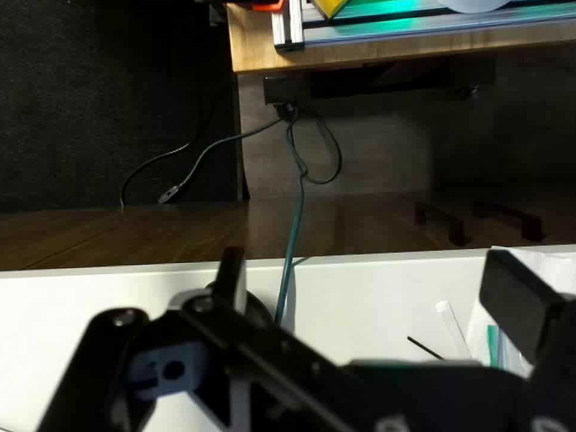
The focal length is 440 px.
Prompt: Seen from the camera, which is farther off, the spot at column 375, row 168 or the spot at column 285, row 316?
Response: the spot at column 375, row 168

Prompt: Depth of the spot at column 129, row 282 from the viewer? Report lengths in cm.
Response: 52.3 cm

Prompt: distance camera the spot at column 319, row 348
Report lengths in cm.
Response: 53.1 cm

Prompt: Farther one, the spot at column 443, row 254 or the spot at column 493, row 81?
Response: the spot at column 493, row 81

